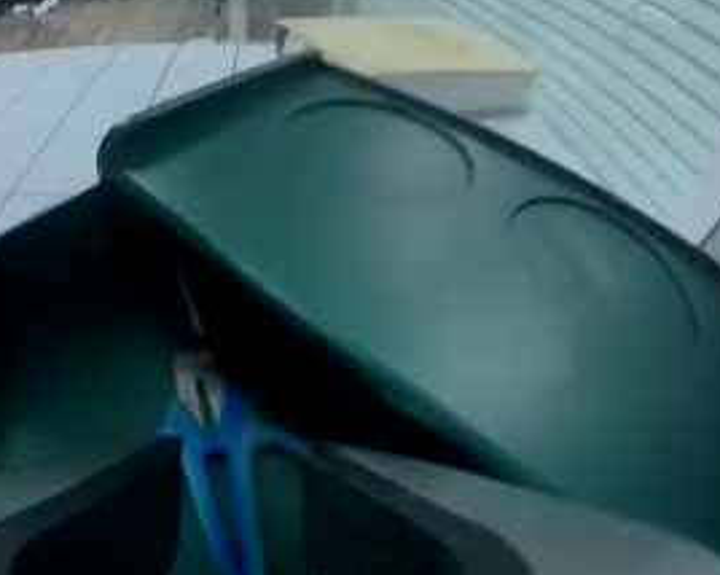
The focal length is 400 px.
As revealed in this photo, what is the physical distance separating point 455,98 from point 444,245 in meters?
0.249

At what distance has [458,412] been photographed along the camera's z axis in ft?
0.318

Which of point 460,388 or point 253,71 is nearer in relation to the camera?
point 460,388

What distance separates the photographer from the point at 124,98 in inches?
10.70

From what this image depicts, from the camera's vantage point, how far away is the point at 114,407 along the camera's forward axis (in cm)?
14.1

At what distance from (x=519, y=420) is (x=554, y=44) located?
462 millimetres

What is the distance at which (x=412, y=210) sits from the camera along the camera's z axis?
138mm

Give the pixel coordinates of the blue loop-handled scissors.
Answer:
(218,506)

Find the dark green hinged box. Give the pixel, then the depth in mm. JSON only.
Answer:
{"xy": [458, 278], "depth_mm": 124}

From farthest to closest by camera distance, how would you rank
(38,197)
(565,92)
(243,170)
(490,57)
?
(565,92)
(490,57)
(38,197)
(243,170)

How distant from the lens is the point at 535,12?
1.370ft

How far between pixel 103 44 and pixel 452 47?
266.6cm

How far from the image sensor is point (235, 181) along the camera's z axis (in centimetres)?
12.8

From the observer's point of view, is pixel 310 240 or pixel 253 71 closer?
pixel 310 240

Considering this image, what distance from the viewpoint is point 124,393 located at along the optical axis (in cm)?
14.5

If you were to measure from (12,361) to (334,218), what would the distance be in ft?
0.471

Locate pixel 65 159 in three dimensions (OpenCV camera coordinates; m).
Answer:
(-0.193, -0.084, 0.213)

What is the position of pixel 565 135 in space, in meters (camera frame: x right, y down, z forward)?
(0.228, -0.155, 0.420)

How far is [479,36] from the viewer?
0.399 metres
